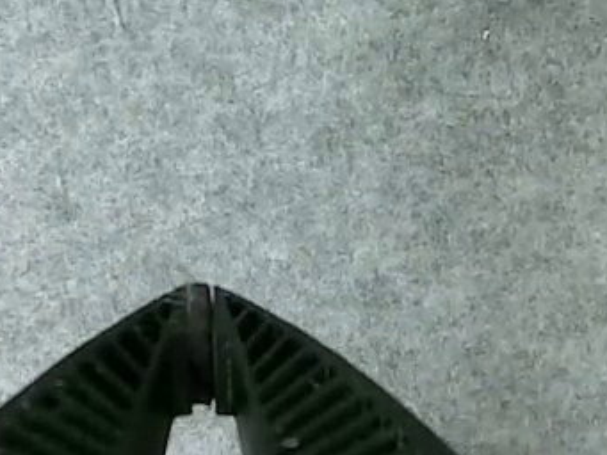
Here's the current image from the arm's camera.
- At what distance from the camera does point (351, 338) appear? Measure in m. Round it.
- Point (351, 338) sits about 0.30 m away.
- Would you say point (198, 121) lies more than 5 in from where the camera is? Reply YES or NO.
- YES
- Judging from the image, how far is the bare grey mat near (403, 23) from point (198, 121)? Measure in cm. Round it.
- 8 cm
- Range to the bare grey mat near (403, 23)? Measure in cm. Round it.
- 30 cm.
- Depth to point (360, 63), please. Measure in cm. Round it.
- About 30 cm from the camera.
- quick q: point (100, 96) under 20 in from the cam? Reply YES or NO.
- YES
